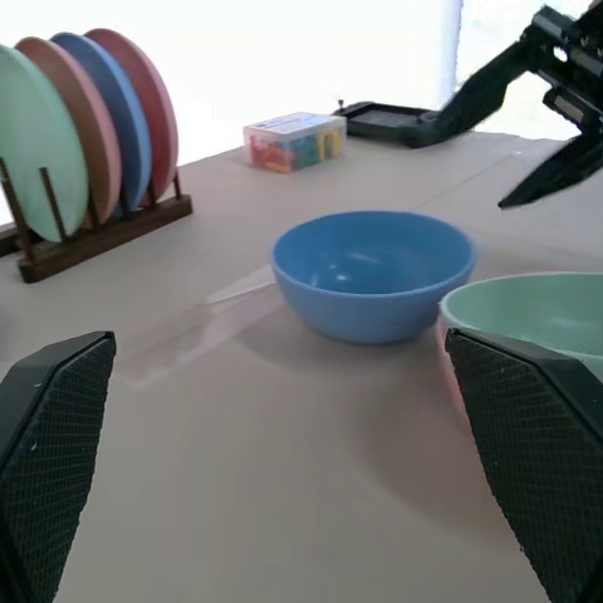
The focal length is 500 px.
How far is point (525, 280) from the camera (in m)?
0.274
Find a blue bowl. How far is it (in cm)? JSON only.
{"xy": [372, 271], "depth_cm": 38.0}
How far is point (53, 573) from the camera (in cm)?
7.0
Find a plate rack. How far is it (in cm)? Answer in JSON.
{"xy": [84, 234], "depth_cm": 51.4}
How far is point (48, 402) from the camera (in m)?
0.070
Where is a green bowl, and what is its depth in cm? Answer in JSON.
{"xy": [548, 320], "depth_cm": 27.7}
